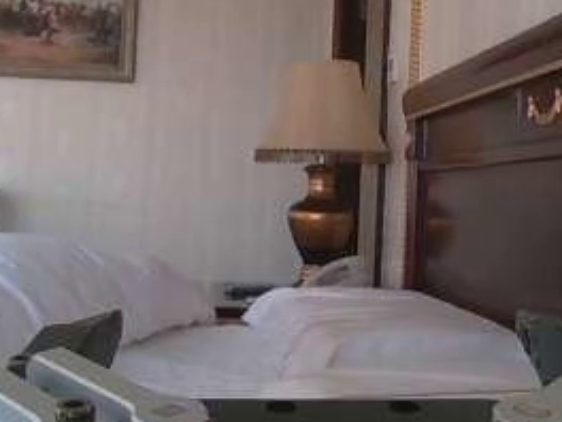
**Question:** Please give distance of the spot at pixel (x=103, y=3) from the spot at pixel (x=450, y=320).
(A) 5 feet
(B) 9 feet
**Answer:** B

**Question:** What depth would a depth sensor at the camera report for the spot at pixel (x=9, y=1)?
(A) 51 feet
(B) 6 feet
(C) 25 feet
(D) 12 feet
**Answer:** D

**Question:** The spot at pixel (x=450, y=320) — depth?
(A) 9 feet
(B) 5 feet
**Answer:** B

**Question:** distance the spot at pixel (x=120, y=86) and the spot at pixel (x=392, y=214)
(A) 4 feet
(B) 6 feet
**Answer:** B

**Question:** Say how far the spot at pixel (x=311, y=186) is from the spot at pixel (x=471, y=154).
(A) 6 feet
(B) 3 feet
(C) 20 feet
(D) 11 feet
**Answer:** B

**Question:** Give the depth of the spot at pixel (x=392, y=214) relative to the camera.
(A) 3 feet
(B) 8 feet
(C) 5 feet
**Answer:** B

